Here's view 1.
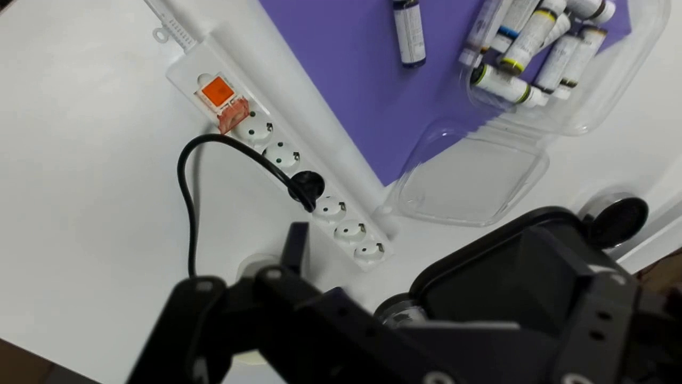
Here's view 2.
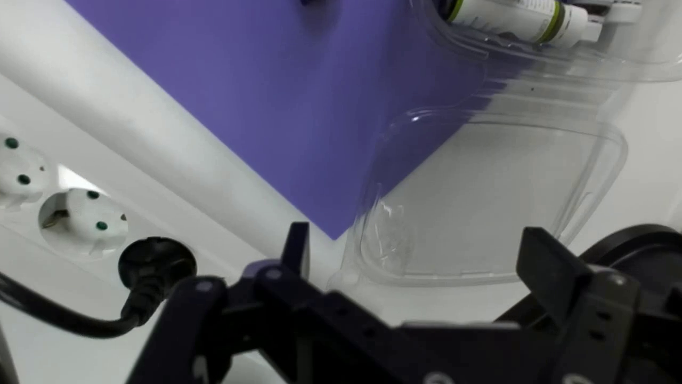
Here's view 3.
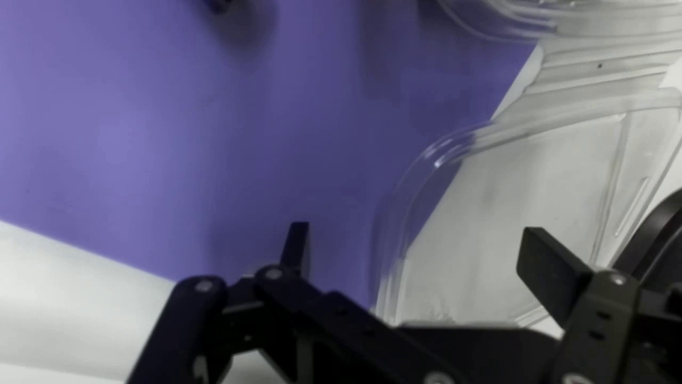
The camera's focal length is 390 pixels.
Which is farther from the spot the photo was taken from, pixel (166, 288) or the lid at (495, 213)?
It's the lid at (495, 213).

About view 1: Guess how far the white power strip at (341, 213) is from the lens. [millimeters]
About 452 mm.

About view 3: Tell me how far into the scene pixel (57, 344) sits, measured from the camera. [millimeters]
Close to 134 mm.

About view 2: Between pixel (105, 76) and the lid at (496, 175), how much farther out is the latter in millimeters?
Around 72 mm, I think.

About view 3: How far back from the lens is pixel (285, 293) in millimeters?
About 106 mm.

